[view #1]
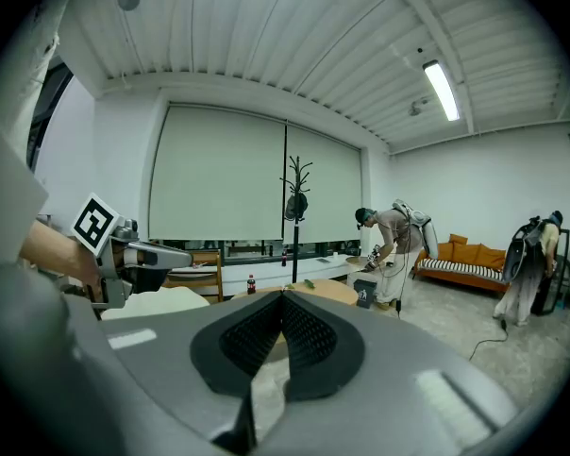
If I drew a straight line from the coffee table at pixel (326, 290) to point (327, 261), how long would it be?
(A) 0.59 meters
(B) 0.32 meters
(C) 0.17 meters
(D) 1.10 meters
D
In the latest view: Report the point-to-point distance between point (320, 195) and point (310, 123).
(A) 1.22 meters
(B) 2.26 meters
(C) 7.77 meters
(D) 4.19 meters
A
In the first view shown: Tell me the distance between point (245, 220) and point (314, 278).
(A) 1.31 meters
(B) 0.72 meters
A
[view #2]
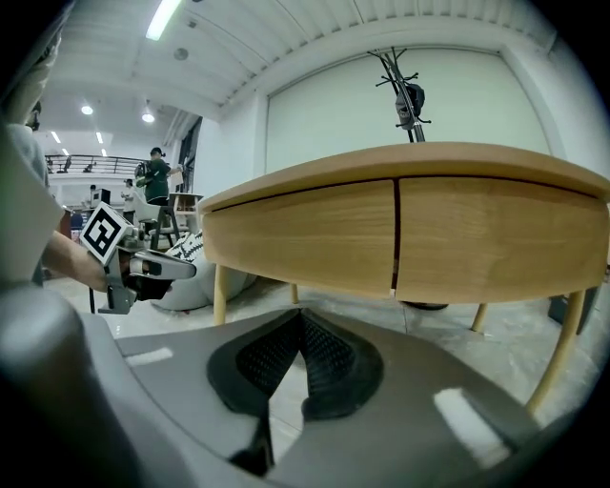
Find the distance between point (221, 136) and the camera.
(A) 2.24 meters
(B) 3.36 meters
A
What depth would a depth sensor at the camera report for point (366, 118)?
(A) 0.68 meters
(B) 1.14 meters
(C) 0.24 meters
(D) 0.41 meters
B
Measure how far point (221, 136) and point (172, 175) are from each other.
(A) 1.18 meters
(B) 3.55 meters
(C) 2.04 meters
A
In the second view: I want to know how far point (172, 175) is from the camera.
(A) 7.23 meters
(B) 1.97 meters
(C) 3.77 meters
B
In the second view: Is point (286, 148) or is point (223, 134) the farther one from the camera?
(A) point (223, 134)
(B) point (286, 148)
A
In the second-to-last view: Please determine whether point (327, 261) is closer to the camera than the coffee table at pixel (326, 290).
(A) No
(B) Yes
A
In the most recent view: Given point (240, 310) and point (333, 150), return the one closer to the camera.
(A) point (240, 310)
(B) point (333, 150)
A
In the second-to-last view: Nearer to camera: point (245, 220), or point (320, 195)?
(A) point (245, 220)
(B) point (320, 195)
A
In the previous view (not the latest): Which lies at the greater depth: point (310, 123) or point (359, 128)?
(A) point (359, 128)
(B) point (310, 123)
A
